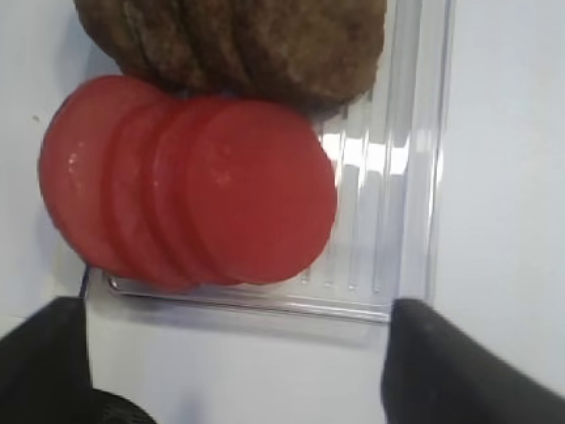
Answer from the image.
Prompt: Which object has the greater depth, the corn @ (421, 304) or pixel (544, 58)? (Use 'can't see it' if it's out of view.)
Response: can't see it

Prompt: Do you have the tomatoes in sight?
Response: yep

